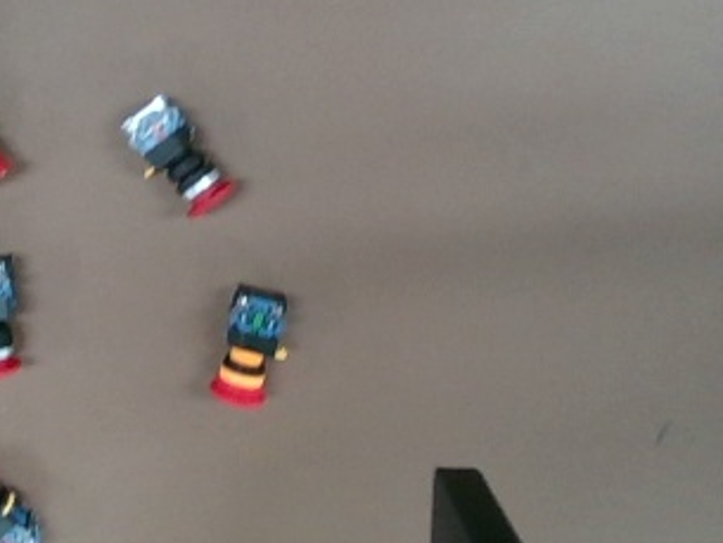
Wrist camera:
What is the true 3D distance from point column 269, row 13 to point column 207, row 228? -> It's about 149 mm.
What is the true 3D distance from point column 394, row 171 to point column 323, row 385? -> It's about 156 mm.
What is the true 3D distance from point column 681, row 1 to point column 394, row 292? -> It's about 270 mm.
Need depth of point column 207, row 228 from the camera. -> 612 mm.
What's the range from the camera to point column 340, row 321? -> I'd say 644 mm.
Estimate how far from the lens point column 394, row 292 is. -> Close to 646 mm.
